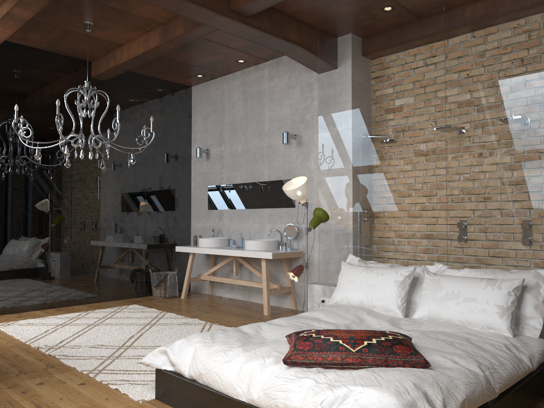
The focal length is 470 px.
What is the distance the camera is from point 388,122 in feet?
14.7

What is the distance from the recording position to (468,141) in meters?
3.94

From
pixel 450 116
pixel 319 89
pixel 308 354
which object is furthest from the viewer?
pixel 319 89

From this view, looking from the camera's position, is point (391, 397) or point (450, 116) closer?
point (391, 397)

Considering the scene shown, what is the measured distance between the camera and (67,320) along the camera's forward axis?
5.38 meters

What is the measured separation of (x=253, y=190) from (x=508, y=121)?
12.1 feet

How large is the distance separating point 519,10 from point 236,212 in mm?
4399

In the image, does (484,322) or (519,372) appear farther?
(484,322)

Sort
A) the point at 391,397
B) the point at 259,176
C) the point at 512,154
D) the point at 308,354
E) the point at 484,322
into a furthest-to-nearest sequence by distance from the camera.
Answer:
the point at 259,176 → the point at 512,154 → the point at 484,322 → the point at 308,354 → the point at 391,397

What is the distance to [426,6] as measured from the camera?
4.24 metres

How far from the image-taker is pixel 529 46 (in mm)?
3631

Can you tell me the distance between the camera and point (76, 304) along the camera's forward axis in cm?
634

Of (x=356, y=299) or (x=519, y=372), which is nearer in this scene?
(x=519, y=372)

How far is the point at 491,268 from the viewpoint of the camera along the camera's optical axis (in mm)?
3785

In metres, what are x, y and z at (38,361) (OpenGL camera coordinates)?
(-1.90, -1.28, -3.83)

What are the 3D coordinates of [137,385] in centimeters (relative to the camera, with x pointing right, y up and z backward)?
(-93, -125, -324)

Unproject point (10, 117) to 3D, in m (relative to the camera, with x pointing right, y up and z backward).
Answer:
(-3.23, 1.07, -5.83)

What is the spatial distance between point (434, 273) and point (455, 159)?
1.03 meters

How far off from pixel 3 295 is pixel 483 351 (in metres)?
5.39

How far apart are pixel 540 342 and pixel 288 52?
384 centimetres

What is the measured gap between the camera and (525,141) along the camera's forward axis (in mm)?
3636

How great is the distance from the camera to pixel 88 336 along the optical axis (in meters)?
4.61

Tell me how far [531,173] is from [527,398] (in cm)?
167
